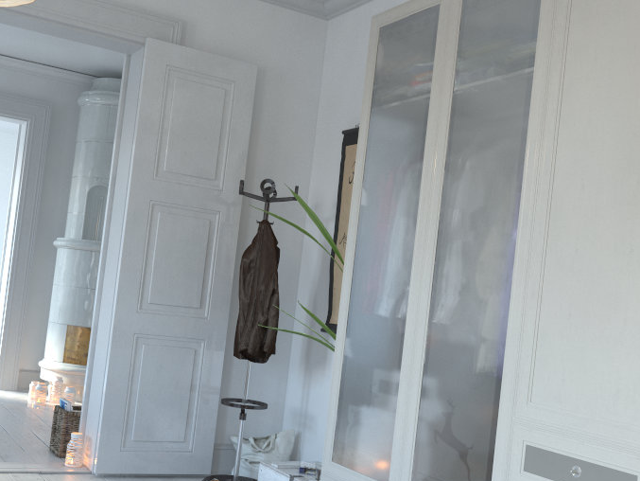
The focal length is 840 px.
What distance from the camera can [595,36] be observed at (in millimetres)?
2363

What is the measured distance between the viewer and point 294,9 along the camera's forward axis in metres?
5.02

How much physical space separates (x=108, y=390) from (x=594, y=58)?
118 inches

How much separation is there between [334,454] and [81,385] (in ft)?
7.40

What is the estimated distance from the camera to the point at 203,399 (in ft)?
15.1

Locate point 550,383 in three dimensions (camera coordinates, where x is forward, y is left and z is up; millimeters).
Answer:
(2321, -624, -387)

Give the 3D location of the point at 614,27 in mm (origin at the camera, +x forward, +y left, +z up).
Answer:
(2310, -779, 562)

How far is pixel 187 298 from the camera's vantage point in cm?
456

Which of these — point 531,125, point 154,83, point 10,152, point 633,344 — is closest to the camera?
point 633,344

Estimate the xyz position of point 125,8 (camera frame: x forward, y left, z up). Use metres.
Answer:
(4.44, 1.04, 1.24)

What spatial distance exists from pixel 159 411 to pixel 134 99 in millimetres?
1702

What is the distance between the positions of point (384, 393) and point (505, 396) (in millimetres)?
3006

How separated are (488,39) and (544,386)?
11.5 ft

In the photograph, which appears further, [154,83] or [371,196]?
[371,196]

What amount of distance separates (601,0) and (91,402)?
3346mm

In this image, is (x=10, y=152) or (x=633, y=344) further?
(x=10, y=152)

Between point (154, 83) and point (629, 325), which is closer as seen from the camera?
point (629, 325)

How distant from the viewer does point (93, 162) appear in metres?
6.93

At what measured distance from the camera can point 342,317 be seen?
322 centimetres

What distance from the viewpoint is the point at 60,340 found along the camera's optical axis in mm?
6778

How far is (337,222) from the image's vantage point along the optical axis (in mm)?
4693

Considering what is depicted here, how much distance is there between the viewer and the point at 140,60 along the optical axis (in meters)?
4.55

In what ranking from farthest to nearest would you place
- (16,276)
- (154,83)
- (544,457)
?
(16,276)
(154,83)
(544,457)
